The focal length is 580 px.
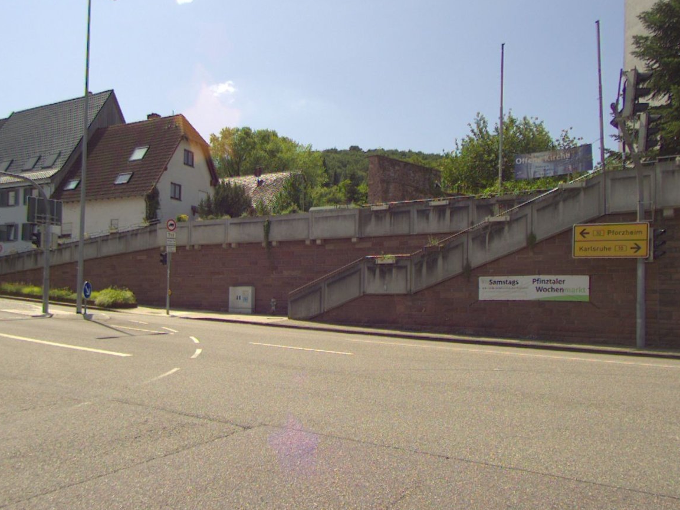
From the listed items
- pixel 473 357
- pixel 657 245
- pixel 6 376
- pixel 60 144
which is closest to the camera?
pixel 6 376

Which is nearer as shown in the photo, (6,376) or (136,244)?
(6,376)

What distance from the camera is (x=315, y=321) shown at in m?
22.5

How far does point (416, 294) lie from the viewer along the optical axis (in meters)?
22.4

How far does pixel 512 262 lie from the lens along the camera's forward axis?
68.2 feet

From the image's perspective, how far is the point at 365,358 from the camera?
11074mm

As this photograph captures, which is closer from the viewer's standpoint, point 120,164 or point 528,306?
point 528,306

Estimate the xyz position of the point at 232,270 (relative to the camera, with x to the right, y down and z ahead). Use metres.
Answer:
(-5.71, 0.79, 30.23)

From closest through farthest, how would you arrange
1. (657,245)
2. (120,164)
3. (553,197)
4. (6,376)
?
(6,376), (657,245), (553,197), (120,164)

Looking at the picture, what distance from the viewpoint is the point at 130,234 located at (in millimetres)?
33428

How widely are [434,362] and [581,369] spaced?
252cm

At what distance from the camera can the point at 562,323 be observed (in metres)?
19.8

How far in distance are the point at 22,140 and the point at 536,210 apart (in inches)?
1796

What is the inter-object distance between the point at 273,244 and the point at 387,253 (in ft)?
26.7

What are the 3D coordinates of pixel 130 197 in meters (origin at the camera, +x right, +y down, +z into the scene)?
(-14.92, -3.95, 40.18)

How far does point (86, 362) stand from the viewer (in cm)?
941

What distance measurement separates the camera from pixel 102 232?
3456cm

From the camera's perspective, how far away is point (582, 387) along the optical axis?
8.74 meters

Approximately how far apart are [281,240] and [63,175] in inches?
979

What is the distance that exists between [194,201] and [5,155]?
18487 mm

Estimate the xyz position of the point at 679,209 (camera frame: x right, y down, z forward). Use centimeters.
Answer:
(995, -127, 1851)

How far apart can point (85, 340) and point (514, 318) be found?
46.8 ft

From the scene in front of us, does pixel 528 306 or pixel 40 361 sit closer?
pixel 40 361
